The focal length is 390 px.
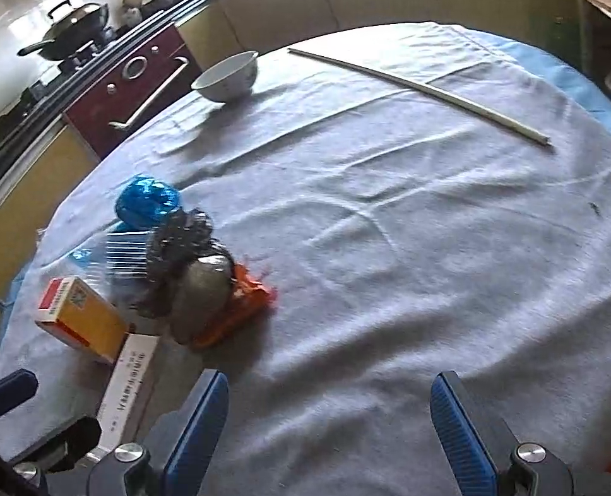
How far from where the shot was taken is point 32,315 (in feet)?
1.459

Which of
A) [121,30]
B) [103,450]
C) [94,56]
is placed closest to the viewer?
[103,450]

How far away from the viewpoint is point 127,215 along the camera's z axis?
385 millimetres

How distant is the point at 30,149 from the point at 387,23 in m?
1.284

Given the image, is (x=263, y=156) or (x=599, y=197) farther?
(x=263, y=156)

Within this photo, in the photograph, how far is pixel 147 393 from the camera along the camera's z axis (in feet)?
0.884

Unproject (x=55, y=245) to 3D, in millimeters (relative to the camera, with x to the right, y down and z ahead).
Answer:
(-417, -10, 550)

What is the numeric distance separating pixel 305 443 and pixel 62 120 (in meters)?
0.885

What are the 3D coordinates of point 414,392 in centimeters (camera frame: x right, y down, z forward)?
(6.0, 8.0, 19.8)

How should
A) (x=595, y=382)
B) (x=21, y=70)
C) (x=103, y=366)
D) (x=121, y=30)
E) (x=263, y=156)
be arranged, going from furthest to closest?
(x=121, y=30) → (x=21, y=70) → (x=263, y=156) → (x=103, y=366) → (x=595, y=382)

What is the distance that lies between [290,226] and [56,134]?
72.4cm

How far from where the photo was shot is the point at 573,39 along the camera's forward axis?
3.409 ft

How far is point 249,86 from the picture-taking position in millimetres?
578

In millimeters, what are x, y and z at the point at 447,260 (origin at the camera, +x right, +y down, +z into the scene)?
(95, 8, 249)

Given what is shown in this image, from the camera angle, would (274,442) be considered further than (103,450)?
No

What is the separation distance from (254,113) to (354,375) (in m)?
0.420

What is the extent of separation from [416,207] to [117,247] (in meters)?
0.284

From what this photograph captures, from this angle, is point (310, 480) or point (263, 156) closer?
point (310, 480)

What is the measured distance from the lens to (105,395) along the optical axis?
291mm

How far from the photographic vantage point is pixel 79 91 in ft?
2.573

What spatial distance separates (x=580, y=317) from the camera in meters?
0.177

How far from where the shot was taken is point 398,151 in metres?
0.346

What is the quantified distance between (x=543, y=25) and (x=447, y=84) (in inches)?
48.26
